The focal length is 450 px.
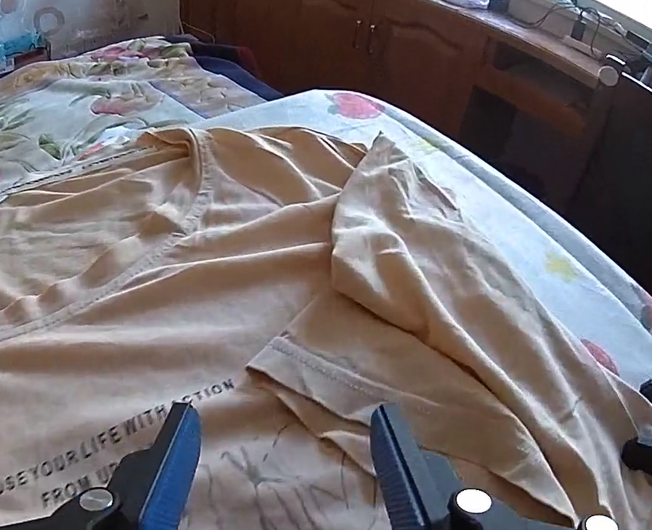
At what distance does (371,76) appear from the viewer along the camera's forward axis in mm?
1306

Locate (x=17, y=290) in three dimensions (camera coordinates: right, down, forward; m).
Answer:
(-0.141, 0.009, 0.170)

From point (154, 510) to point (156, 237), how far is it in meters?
0.158

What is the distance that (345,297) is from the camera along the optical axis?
0.189m

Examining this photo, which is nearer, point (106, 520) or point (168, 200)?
point (106, 520)

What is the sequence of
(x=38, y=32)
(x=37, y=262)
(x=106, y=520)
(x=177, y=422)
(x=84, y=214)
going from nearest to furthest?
(x=106, y=520), (x=177, y=422), (x=37, y=262), (x=84, y=214), (x=38, y=32)

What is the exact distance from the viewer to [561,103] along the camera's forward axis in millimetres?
952

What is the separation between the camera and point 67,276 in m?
0.182

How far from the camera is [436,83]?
116.7cm

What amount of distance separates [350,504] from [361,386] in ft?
0.147

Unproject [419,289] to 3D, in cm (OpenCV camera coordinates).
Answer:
(3.8, 1.0, 18.1)

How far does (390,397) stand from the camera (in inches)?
6.28

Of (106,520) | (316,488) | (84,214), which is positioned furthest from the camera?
(84,214)

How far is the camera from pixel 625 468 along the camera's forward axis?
0.150 metres

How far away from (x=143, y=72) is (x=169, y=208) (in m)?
0.958

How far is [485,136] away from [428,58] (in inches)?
10.78

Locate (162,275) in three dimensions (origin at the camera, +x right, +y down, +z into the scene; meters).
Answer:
(-0.071, 0.004, 0.187)

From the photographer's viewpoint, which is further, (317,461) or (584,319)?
(584,319)

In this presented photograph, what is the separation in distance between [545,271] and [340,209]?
12.3 centimetres

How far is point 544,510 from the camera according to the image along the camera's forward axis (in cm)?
13.0

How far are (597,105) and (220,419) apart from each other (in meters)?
0.652

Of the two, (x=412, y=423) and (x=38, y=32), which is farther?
(x=38, y=32)

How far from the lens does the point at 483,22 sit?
987mm
